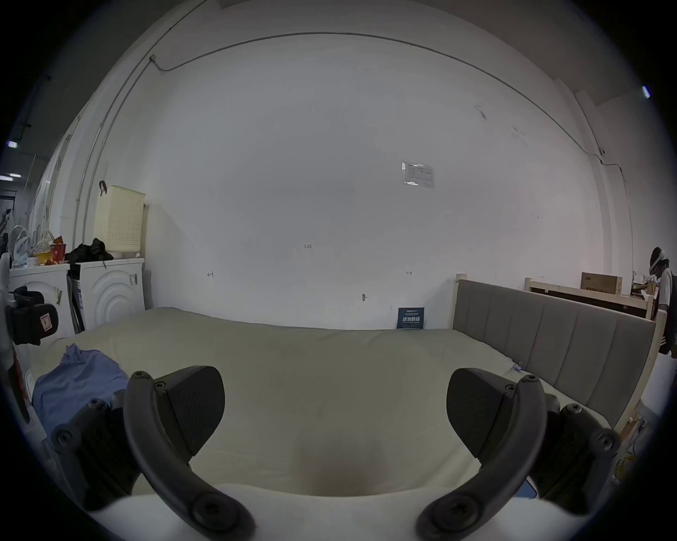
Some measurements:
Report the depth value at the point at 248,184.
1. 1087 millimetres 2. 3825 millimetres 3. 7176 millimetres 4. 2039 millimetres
1.
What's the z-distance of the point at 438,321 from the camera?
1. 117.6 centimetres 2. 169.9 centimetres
1.
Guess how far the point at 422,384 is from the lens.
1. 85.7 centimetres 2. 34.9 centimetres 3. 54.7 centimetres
3.
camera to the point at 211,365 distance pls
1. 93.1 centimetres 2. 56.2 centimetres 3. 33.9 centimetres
2.
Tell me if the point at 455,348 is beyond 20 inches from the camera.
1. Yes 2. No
1.
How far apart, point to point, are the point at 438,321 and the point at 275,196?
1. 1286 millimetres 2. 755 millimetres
1.
